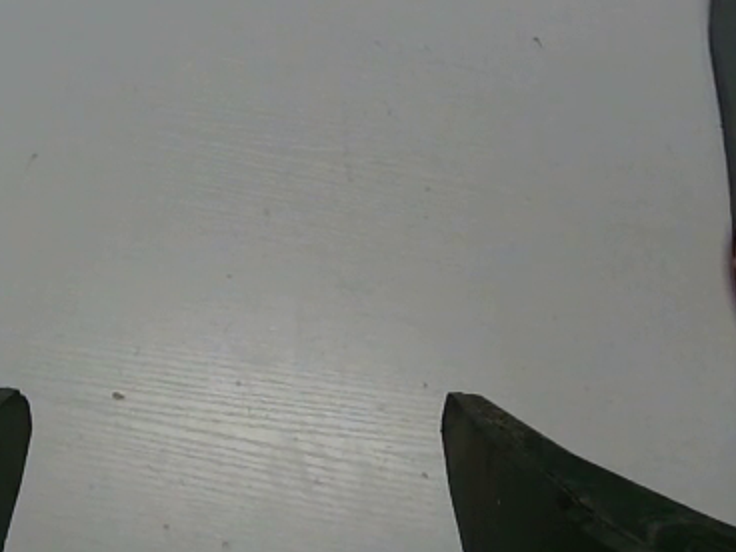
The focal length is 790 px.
**Question:** Tell me the distance from the camera to the surface at (493,251). Answer in metres. Tell me briefly.
**Answer:** Maybe 0.542m.

**Question:** How far is the surface at (541,479) to the surface at (285,363) (metres)? Answer in a sentence.
**Answer:** The distance is about 0.381m.

**Question:** the surface at (647,551) vs the surface at (285,363), which is further away
Answer in a sentence.
**Answer:** The surface at (285,363) is the farther one.

**Question:** Need depth of the surface at (125,81) from the camera. Answer in metres. Tell me briefly.
**Answer:** Somewhere near 0.526m.

